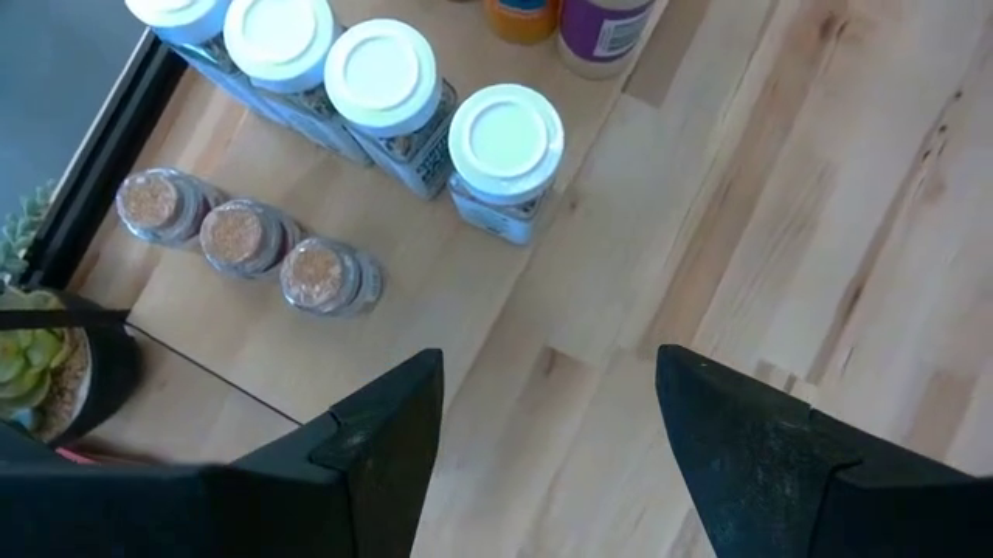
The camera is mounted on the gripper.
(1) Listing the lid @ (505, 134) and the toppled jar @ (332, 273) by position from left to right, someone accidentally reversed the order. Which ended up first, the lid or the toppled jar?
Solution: the lid
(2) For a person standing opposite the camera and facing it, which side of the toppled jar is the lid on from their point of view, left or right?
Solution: left
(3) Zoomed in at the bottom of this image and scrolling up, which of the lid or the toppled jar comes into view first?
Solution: the toppled jar
